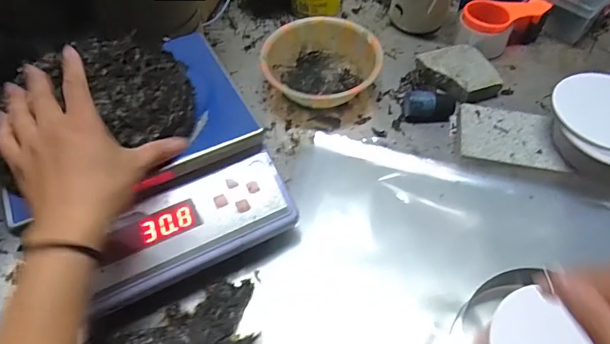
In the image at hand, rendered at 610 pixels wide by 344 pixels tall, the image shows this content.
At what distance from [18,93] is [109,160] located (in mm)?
121

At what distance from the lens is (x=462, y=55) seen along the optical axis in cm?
70.7

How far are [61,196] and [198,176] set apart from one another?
0.608 ft

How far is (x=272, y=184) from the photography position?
510mm

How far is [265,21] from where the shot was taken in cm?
80.9

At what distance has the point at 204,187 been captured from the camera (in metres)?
0.50

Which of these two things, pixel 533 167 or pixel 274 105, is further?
pixel 274 105

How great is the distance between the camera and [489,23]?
72.5cm

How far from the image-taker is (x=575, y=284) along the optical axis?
28.0 cm

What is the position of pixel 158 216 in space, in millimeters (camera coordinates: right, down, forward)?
(-163, 50, 480)

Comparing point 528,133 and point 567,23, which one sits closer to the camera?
point 528,133

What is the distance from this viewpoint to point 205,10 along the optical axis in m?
0.79

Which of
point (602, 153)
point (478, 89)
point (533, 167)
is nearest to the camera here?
point (602, 153)

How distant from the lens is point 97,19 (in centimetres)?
67.6

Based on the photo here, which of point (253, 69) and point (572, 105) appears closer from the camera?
point (572, 105)

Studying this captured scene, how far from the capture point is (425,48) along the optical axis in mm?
768

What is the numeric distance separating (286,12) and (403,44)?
23.2cm

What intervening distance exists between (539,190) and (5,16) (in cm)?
82.6

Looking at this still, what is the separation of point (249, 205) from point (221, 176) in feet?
0.15

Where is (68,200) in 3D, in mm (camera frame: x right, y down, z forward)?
(-176, 21, 324)

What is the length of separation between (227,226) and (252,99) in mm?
269

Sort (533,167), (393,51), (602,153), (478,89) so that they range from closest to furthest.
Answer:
(602,153) → (533,167) → (478,89) → (393,51)

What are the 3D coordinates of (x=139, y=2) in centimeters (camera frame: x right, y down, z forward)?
(-25.6, -26.2, 67.1)
